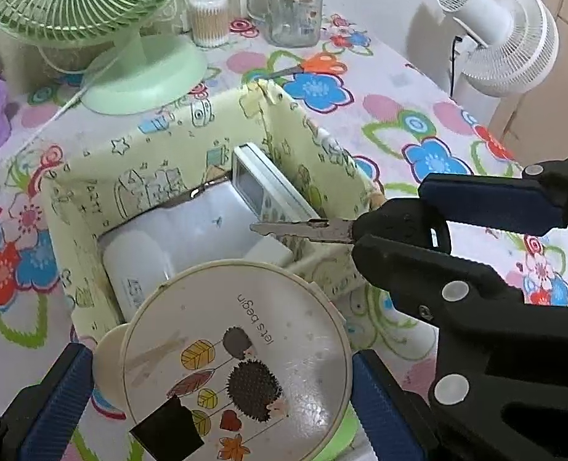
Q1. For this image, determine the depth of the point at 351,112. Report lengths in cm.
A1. That's 43.4 centimetres.

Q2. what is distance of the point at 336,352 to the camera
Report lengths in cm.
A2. The point at 336,352 sits about 11.7 centimetres away.

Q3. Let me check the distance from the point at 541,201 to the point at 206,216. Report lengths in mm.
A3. It comes to 276 millimetres.

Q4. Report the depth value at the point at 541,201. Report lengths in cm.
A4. Around 10.1 centimetres.

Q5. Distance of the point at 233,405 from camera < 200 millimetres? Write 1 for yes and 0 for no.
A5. 1

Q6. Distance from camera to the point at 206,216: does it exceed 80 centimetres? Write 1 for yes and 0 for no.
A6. 0

